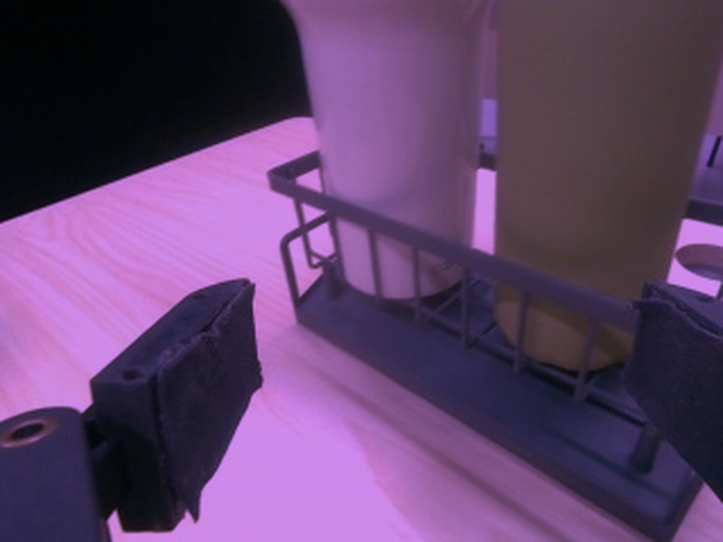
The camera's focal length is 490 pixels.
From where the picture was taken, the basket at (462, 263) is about 0.191 metres away.
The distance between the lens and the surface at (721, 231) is 0.357 metres.
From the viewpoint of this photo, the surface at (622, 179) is 0.149 metres away.
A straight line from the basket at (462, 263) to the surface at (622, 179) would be 0.065 metres long.
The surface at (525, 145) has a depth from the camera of 0.162 metres.
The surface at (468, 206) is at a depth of 0.238 metres.
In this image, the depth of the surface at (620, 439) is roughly 0.202 metres.
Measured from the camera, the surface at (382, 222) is 0.217 metres away.
